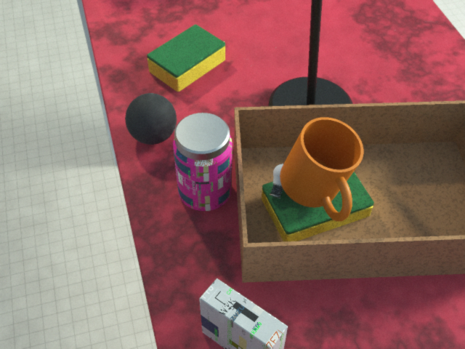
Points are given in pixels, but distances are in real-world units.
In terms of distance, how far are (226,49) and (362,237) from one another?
377mm

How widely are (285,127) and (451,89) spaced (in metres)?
0.278

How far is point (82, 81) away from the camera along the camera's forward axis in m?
1.749

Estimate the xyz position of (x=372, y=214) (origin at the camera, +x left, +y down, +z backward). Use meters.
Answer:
(-0.169, 0.048, -0.727)

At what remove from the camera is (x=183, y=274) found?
678mm

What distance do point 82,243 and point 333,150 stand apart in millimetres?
880

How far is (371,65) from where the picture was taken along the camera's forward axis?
2.950ft

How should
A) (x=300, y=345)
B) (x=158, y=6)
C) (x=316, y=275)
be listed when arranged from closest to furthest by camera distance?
(x=300, y=345), (x=316, y=275), (x=158, y=6)

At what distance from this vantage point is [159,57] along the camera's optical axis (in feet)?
2.814

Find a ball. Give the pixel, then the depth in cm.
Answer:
[150, 118], 74.9 cm

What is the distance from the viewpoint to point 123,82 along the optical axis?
2.867 feet

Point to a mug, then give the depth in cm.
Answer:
(317, 178), 62.7 cm

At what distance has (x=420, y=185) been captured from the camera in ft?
2.475

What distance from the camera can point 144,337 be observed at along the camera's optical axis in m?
1.265

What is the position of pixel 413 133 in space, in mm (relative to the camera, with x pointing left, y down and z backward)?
(-236, -54, -784)

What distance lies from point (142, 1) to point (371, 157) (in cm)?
47.4

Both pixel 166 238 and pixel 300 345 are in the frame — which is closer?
pixel 300 345

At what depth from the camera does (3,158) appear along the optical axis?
1566 millimetres

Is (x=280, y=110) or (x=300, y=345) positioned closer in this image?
(x=300, y=345)
